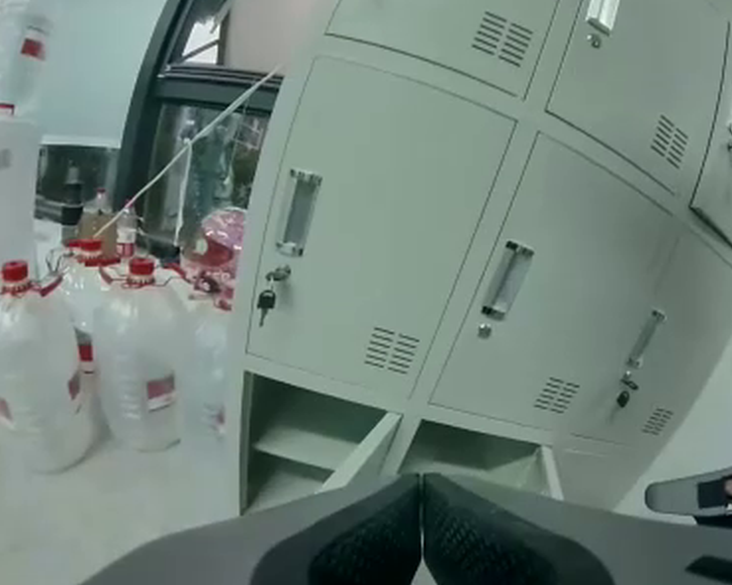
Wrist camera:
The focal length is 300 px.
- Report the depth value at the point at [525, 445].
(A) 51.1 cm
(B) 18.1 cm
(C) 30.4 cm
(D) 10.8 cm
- (A)
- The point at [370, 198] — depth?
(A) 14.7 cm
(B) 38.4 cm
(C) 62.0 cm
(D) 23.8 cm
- (B)
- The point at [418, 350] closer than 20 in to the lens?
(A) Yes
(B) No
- (A)
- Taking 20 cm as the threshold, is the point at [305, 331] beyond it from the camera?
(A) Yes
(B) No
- (A)
